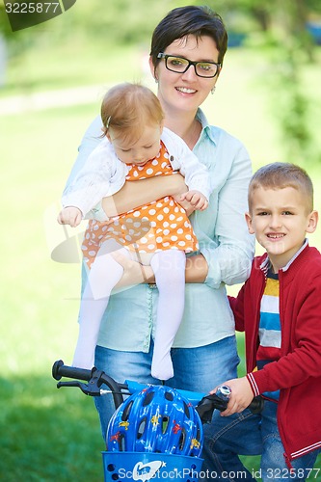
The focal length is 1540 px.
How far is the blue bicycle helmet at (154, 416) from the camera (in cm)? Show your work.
Edge pixels: (107, 428), (202, 427)
Physical size: about 25.4 cm
Size in pixels = sqrt((202 - 107)^2 + (428 - 427)^2) = 95 px
Distance from the camera = focal length * physical size / size in pixels = 1540 * 25.4 / 95 = 411.7 cm
